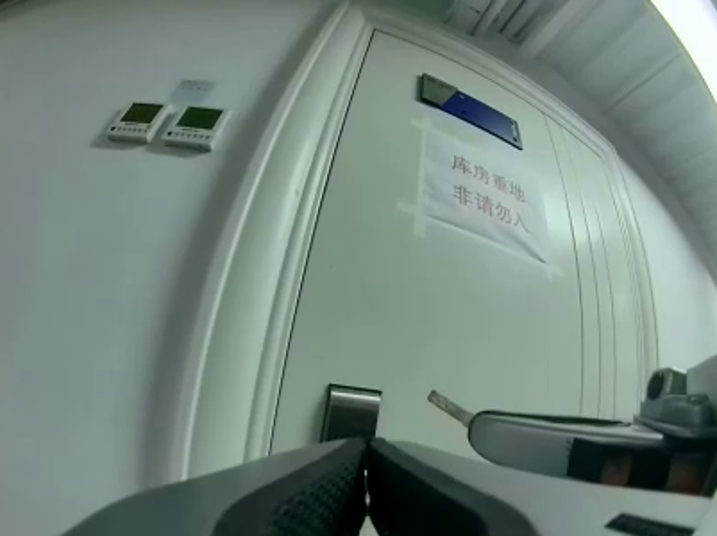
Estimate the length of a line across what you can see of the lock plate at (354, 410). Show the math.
True size ~ 6.9 cm
Edge pixels: (323, 411), (378, 419)
Apparent size = sqrt((378 - 323)**2 + (419 - 411)**2) = 56 px
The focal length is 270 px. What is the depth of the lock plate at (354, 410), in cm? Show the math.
Depth = focal length * true size / apparent size = 270 * 6.9 / 56 = 33.3 cm
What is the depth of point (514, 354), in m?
0.41
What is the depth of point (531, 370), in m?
0.41
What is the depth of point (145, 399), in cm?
26.1
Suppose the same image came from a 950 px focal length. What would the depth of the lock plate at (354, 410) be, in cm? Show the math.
Depth = focal length * true size / apparent size = 950 * 6.9 / 56 = 117.1 cm
